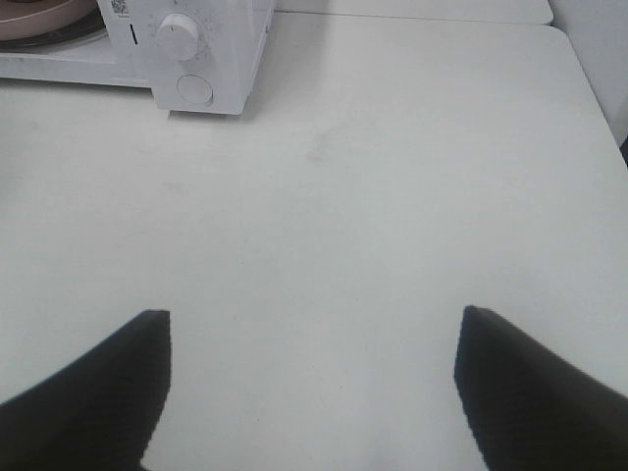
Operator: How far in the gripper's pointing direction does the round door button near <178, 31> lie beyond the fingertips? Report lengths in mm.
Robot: About 350 mm.
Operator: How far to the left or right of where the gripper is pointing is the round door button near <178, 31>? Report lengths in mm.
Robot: 108 mm to the left.
